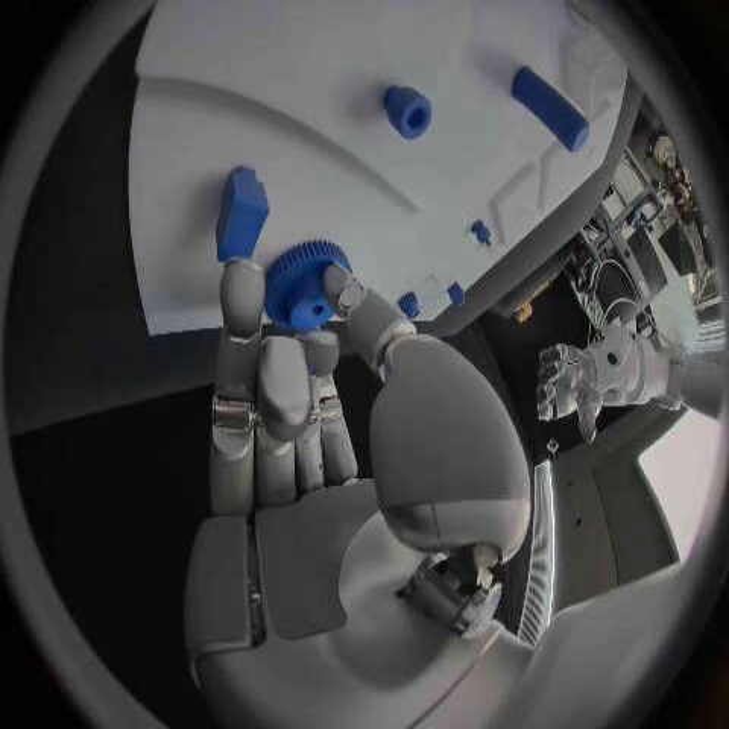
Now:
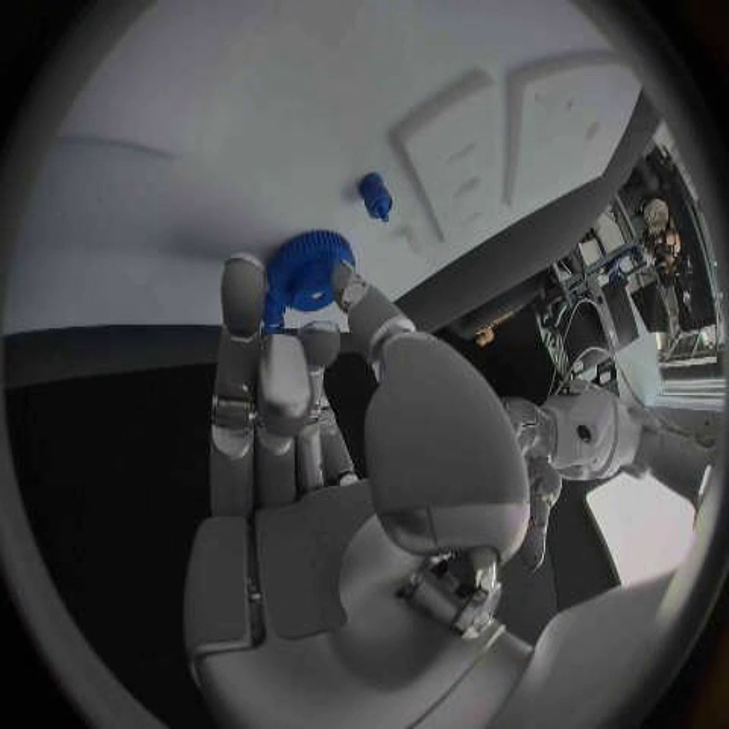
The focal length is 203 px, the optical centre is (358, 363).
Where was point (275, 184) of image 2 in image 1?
[440, 232]
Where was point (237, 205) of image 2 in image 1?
[421, 243]
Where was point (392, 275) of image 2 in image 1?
[470, 273]
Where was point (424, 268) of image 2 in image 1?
[488, 264]
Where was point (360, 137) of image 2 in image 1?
[478, 207]
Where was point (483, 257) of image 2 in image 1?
[523, 246]
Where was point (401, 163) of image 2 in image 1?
[490, 213]
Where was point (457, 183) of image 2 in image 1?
[514, 215]
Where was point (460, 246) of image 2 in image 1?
[511, 245]
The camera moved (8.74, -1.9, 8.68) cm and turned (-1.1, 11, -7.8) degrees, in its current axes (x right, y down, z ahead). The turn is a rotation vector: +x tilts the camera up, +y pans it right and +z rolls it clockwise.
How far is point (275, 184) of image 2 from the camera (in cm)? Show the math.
Same point in image 1: (440, 232)
Lens distortion: too large to triangulate
Depth ~ 7.3 cm
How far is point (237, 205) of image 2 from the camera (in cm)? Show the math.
Same point in image 1: (421, 243)
Lens distortion: too large to triangulate
Depth ~ 7.3 cm
